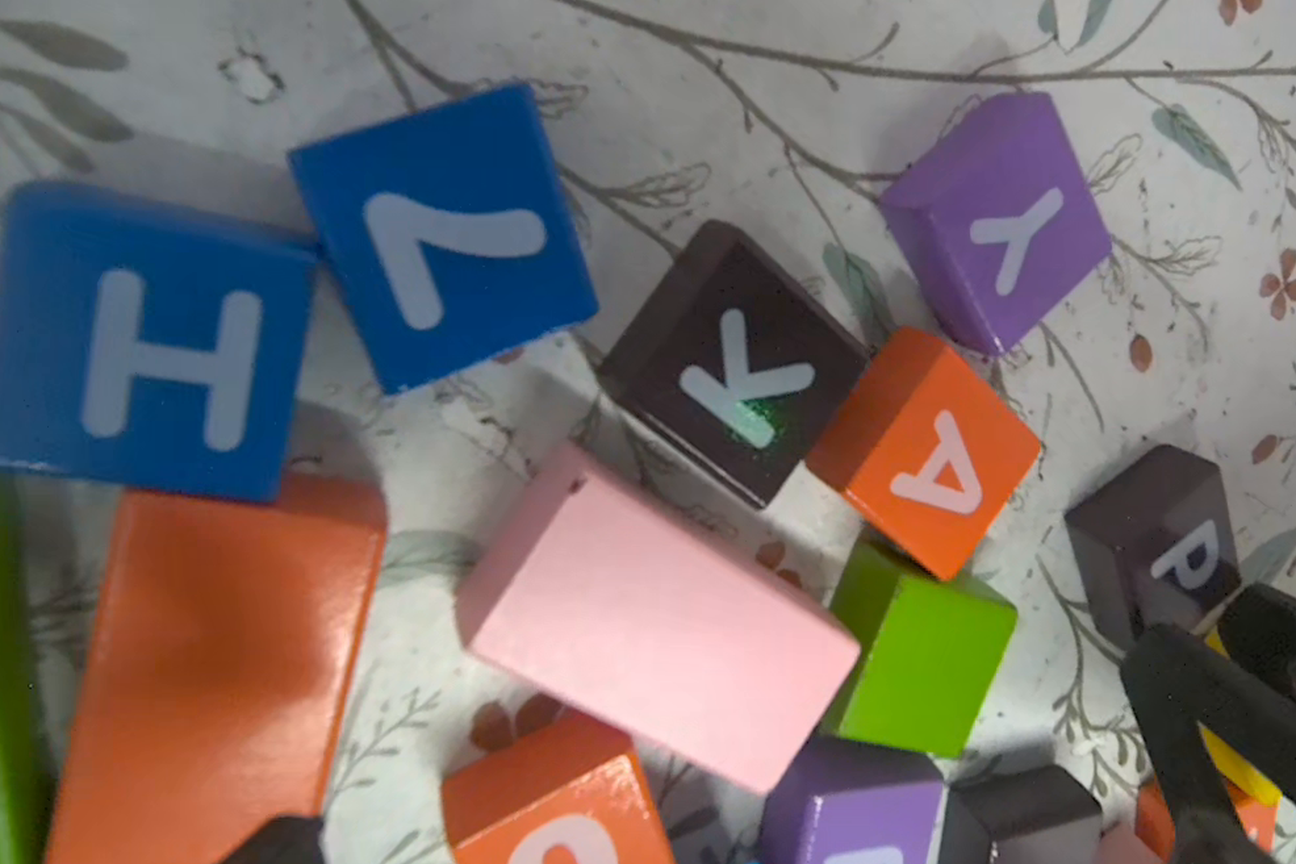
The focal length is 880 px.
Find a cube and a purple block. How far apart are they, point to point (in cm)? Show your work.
Cube: pixel (429, 195), depth ≈ 10.7 cm
Purple block: pixel (990, 212), depth ≈ 14.1 cm
Offset across the image ≈ 7.6 cm
Depth offset = 14.1 − 10.7 = 3.4 cm
Total distance = √(offset across the image² + depth offset²) = √(7.6² + 3.4²) = 8.3 cm
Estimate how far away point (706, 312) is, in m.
0.124
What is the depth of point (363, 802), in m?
0.136
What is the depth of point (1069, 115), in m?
0.161
